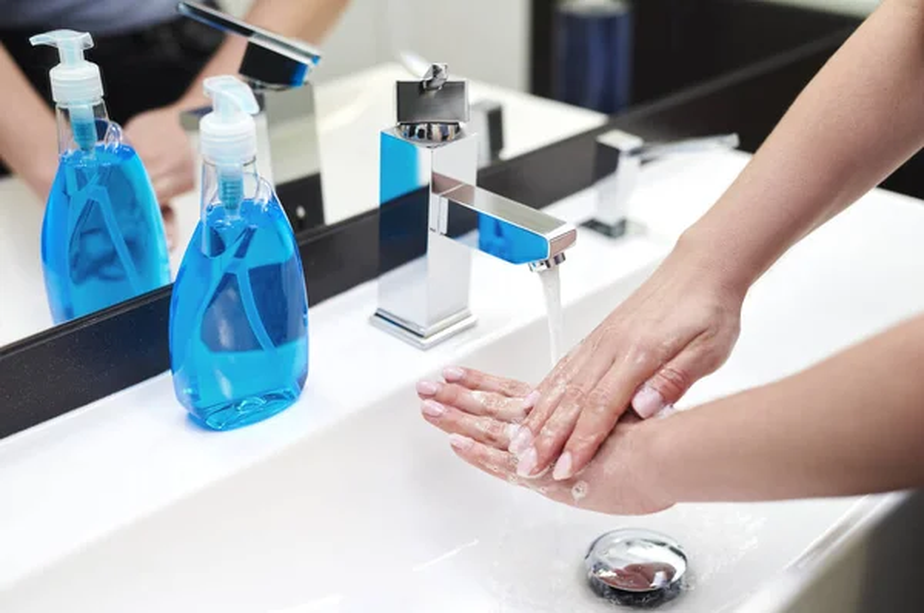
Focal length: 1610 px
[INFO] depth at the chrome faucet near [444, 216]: 0.983 metres
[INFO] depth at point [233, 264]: 0.910 metres
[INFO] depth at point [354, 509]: 0.972 metres
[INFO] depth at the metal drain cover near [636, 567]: 0.967 metres
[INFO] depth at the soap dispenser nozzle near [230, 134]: 0.873 metres
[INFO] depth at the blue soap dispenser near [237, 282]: 0.911 metres
